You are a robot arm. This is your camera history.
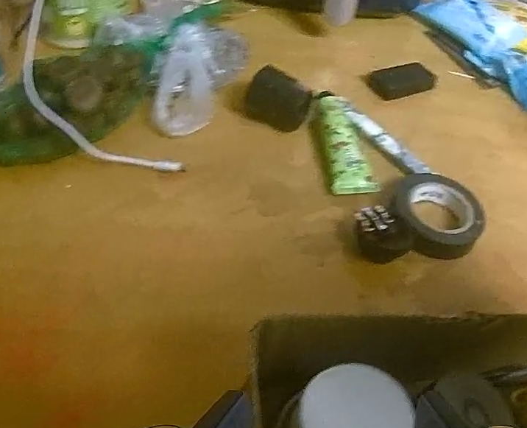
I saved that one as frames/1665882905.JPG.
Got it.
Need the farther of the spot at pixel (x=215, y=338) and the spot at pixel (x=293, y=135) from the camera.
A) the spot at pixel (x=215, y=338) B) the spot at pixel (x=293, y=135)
B
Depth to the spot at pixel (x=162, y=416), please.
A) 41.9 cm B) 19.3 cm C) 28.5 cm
C
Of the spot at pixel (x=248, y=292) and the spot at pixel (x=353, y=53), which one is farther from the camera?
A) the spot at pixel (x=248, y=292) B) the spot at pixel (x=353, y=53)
B
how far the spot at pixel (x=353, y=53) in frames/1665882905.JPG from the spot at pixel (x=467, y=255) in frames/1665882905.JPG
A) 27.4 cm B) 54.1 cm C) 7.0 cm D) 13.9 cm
A
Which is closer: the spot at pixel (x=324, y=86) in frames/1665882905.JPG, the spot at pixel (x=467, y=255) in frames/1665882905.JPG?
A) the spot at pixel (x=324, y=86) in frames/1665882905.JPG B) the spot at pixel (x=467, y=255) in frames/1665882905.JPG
B
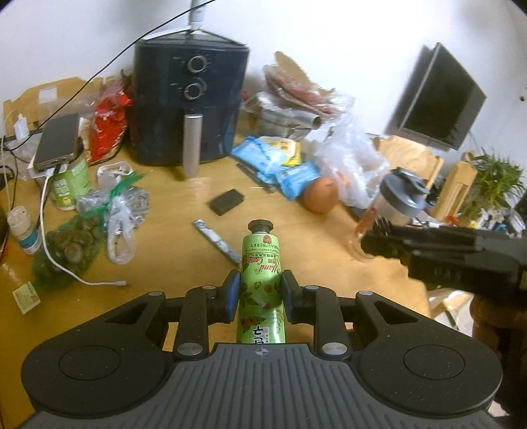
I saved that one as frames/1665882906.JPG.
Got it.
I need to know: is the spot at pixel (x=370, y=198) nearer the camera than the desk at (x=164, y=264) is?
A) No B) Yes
A
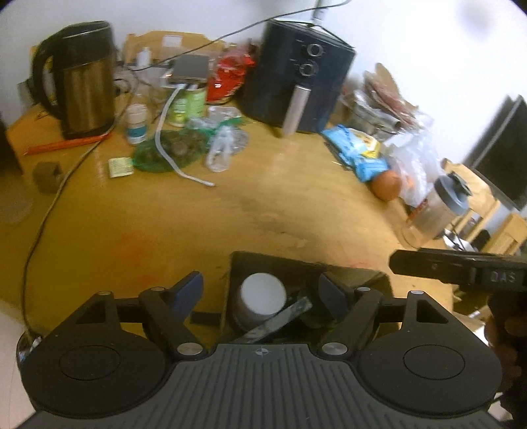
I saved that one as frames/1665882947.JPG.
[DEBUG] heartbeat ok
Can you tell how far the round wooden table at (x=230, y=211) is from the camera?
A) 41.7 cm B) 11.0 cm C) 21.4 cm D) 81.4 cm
A
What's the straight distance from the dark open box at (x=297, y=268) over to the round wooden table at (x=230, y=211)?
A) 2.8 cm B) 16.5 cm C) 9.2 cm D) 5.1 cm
B
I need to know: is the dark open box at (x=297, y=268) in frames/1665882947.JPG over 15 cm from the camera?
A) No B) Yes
B
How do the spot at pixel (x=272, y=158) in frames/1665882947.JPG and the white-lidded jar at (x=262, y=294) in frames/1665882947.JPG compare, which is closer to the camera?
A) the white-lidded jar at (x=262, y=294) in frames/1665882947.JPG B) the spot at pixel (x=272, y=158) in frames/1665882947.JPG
A
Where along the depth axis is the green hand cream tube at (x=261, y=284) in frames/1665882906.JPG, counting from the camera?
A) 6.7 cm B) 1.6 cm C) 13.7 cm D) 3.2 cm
C
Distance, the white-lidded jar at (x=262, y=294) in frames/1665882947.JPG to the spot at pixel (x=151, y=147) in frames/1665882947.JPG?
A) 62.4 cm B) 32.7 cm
B
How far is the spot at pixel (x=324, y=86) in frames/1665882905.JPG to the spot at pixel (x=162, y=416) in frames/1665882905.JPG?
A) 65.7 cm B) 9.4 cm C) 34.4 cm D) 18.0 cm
C
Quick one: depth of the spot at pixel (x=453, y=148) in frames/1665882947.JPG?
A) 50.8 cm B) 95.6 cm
B
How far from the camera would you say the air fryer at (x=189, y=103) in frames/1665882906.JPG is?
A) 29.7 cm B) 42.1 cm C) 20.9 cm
B
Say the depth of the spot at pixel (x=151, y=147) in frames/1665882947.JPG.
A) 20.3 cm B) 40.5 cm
B
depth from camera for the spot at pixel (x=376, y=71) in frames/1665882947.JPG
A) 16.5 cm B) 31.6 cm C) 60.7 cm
C
